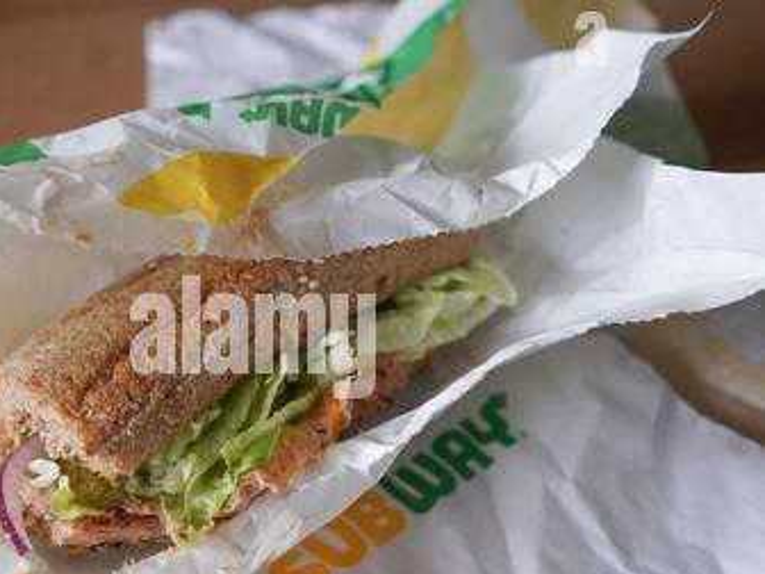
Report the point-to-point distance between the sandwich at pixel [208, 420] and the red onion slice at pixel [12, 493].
Roughly 0.051 m in a straight line.
